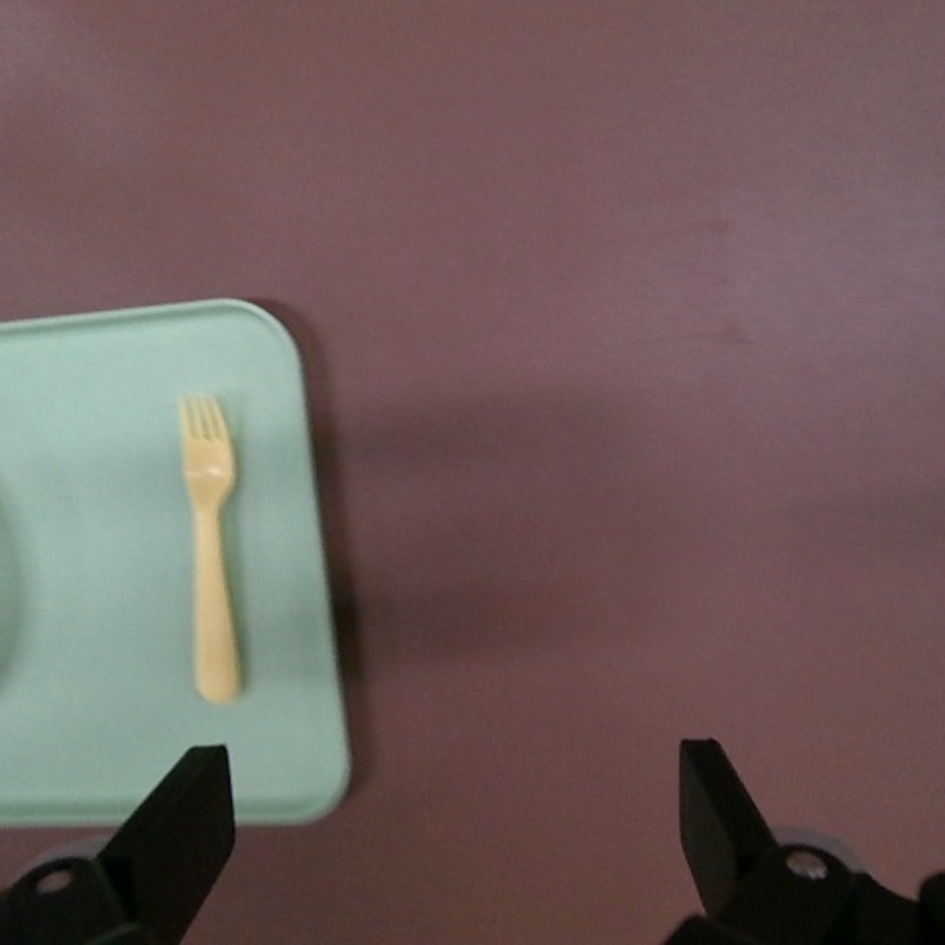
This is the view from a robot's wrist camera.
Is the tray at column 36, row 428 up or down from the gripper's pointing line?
Up.

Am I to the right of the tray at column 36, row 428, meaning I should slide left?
Yes.

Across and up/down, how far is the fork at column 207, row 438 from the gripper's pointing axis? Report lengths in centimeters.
Left 13.6 cm; up 5.3 cm.

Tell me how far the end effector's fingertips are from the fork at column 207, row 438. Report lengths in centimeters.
Around 26.6 cm.

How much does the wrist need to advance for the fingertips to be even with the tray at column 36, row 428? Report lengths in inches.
Around 9.3 in.

